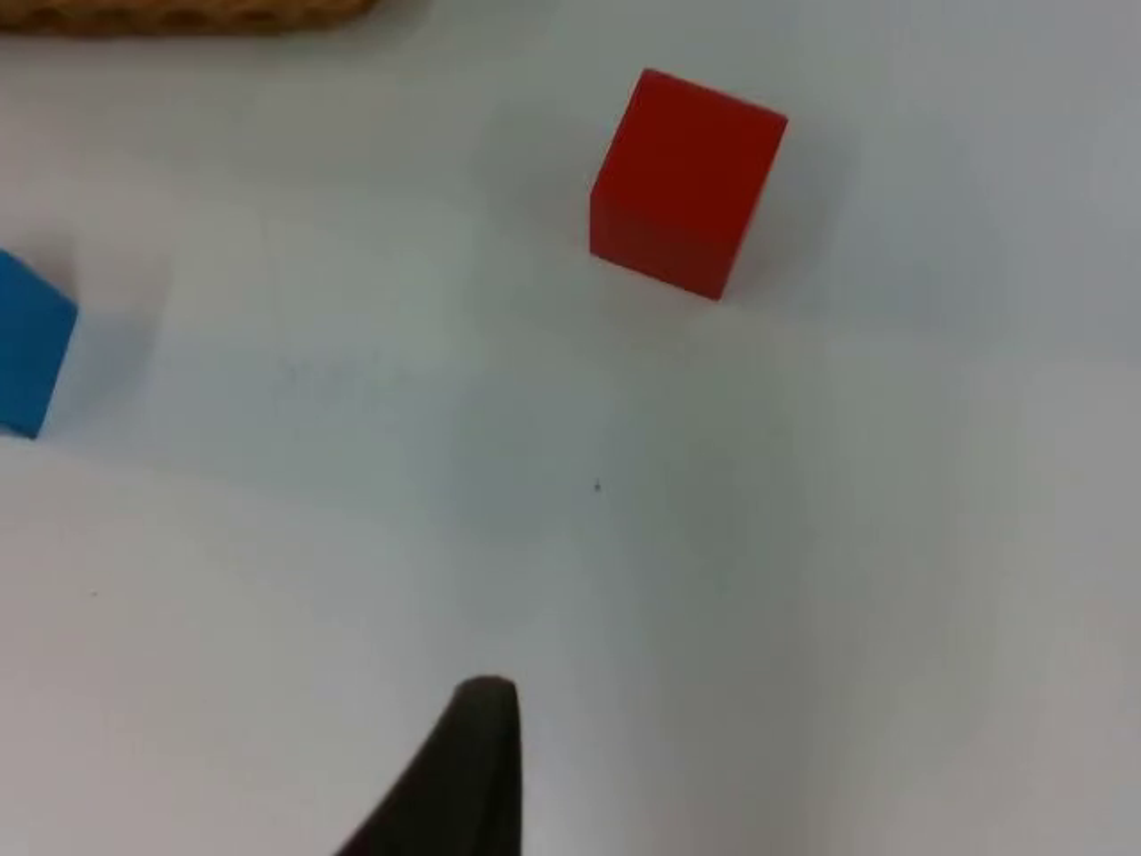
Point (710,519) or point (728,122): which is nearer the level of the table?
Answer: point (710,519)
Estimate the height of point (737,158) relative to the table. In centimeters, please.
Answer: 4.8 cm
